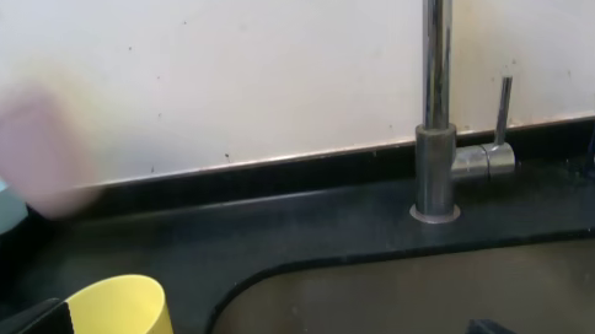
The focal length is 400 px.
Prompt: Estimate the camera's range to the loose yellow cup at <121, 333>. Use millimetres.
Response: 258

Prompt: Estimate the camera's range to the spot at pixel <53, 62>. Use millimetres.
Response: 448

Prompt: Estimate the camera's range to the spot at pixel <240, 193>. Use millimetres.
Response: 493

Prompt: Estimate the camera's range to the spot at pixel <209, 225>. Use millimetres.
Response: 457

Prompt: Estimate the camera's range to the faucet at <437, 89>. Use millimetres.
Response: 366

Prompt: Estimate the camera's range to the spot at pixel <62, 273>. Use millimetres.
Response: 413

